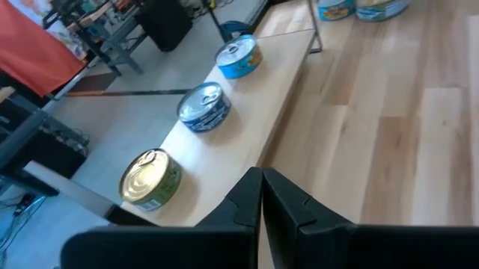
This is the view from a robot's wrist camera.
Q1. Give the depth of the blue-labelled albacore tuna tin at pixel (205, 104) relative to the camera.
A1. 37.4 cm from the camera.

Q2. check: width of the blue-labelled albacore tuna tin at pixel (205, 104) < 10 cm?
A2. yes

